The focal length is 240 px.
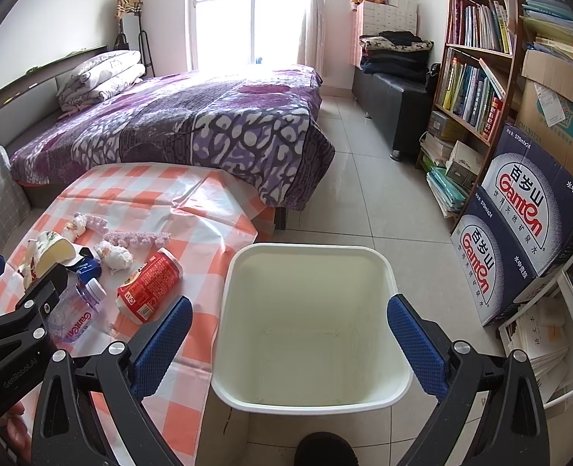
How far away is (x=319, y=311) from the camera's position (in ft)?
1.43

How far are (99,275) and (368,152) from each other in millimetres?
1242

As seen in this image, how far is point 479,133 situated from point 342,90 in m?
1.89

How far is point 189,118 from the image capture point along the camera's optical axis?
0.52 meters

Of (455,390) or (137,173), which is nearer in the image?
(455,390)

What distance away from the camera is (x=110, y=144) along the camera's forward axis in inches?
21.49

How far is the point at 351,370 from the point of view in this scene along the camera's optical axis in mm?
398

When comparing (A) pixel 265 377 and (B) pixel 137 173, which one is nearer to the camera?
(A) pixel 265 377

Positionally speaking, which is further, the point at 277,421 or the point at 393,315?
the point at 277,421

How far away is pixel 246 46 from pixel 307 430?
2.89 meters

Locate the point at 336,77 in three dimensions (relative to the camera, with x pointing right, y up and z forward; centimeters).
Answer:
(49.6, 157.5, 202.3)

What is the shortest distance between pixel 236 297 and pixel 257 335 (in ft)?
0.59

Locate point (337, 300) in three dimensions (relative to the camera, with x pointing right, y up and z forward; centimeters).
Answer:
(8.9, -12.0, 40.7)

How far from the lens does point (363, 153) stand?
1158 millimetres

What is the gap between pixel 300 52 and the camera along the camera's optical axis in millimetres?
1806

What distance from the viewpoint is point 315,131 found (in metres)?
0.54

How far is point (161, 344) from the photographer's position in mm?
75

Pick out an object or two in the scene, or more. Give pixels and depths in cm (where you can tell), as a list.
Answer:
- bookshelf [474, 79]
- floor [369, 196]: 88.4 cm
- carton [150, 285]: 24.5 cm
- white bin [307, 324]: 45.9 cm
